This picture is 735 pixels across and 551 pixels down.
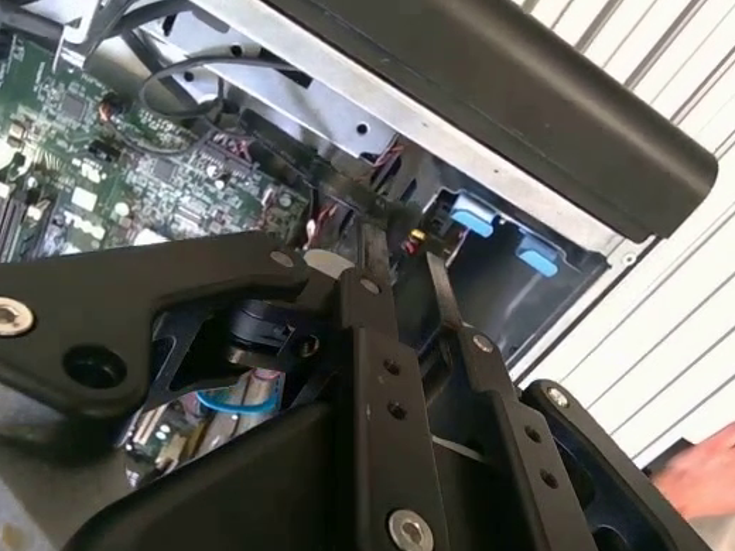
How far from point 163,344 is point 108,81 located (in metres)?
0.282

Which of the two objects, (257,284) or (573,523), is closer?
(573,523)

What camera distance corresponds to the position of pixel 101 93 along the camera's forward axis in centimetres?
32.3

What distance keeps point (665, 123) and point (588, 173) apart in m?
0.030

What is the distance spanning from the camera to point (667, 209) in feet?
0.617

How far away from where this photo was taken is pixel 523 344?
0.234 metres

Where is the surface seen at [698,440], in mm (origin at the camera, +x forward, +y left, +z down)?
(622, -376, 187)

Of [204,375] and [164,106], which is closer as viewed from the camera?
[204,375]

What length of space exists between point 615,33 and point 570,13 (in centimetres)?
2.9

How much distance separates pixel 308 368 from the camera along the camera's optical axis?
0.400 ft

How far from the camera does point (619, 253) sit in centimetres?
19.9

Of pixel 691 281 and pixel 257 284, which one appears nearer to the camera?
pixel 257 284

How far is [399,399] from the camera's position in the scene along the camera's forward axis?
9.1 centimetres

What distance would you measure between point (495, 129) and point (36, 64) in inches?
10.93

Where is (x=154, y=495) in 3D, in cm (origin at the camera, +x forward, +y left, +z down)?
(6.5, 2.5, 2.6)

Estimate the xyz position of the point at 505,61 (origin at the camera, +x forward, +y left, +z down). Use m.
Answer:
(0.167, -0.041, -0.064)

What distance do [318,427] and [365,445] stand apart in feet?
0.041

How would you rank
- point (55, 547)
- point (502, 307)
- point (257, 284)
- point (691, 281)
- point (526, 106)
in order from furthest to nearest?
point (691, 281)
point (502, 307)
point (526, 106)
point (257, 284)
point (55, 547)

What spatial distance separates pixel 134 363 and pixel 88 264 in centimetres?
2.2

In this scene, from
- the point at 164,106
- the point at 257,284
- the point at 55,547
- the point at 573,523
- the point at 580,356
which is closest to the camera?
the point at 55,547

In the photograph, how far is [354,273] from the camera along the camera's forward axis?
13.3 cm

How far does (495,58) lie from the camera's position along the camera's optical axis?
16.7cm

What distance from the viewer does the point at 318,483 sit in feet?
0.255
